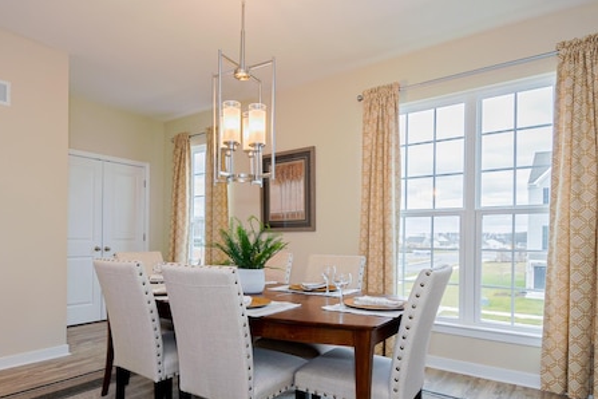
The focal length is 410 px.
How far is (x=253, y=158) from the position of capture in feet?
9.30

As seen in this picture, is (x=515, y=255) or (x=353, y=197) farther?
(x=353, y=197)

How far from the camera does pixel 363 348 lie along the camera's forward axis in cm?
171

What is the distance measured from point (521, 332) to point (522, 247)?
0.65 metres

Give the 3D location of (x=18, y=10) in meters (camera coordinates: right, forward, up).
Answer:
(-2.08, 3.04, 1.40)

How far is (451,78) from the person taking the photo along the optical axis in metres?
3.56

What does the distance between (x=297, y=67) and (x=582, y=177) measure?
2524 millimetres

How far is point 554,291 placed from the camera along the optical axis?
2907 mm

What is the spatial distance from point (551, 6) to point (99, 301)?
5.43 metres

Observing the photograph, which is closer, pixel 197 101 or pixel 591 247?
pixel 591 247

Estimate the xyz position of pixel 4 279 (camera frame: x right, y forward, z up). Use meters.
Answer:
(-2.43, 3.29, -0.66)

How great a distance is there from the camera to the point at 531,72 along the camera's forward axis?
322 cm

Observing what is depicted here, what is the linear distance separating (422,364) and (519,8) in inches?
104

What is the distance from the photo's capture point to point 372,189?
12.3 feet

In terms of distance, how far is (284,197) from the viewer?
4502mm

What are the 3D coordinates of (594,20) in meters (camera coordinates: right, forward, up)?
(2.03, 3.01, 1.22)

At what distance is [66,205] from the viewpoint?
12.3 ft

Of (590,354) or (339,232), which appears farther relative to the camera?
(339,232)

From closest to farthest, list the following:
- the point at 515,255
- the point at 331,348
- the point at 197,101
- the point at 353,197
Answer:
the point at 331,348
the point at 515,255
the point at 353,197
the point at 197,101

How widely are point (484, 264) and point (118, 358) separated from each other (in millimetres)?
2793

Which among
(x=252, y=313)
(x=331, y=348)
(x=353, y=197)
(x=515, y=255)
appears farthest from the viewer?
(x=353, y=197)

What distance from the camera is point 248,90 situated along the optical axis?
4733 millimetres

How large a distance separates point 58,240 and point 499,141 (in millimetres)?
3891
